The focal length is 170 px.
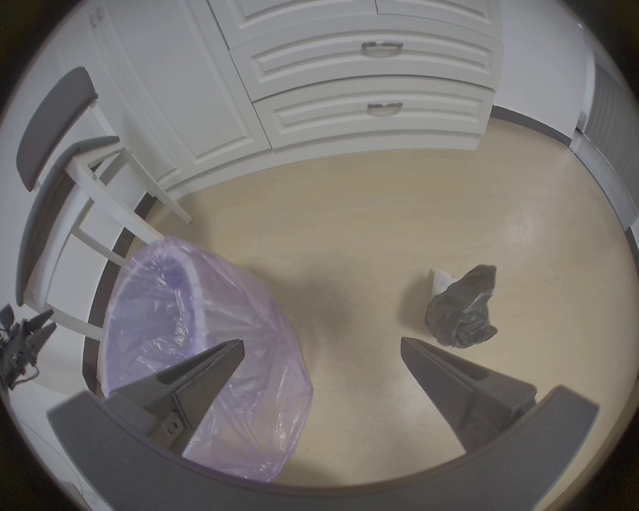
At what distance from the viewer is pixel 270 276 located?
1.284 feet

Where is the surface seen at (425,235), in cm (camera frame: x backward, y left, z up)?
(-35.0, -24.2, 4.7)

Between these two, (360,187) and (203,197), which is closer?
(360,187)

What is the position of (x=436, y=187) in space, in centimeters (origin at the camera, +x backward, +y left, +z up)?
(-41.3, -33.4, 19.5)

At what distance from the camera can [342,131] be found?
0.494 m

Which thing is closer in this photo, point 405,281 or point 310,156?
point 405,281

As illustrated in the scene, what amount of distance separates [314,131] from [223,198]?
43.0 centimetres

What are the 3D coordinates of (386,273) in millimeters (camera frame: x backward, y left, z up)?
(-331, -135, -35)

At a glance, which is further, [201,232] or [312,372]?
[201,232]

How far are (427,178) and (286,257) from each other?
465 mm

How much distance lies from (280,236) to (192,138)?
1.791 feet

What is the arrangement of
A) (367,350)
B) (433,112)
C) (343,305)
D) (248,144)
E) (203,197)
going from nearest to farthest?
1. (367,350)
2. (343,305)
3. (433,112)
4. (248,144)
5. (203,197)

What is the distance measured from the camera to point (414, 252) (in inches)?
13.23

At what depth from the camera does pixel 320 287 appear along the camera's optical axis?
0.350m

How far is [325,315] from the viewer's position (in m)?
0.320

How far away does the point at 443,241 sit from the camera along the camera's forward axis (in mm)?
332

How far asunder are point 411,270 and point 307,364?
0.883ft

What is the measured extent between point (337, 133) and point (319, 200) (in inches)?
10.16

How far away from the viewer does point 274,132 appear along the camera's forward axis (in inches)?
19.78

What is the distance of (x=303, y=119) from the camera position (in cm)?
46.4

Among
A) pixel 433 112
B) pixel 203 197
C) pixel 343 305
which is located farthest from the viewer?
pixel 203 197

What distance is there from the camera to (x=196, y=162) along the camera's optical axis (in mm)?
581

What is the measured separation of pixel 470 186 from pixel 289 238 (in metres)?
0.551
